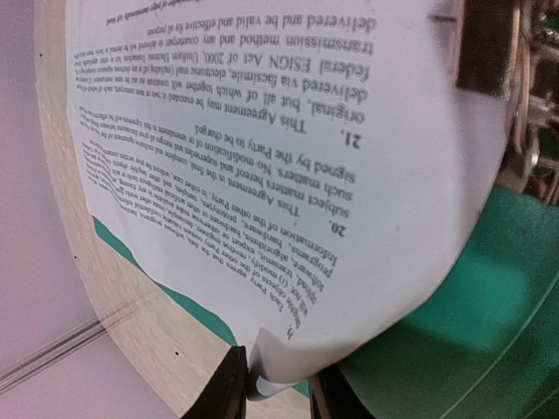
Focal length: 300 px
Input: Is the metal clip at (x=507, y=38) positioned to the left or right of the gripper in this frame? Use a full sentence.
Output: The metal clip at (x=507, y=38) lies to the gripper's right.
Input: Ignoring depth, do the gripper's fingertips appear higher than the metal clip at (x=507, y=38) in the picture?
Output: No.
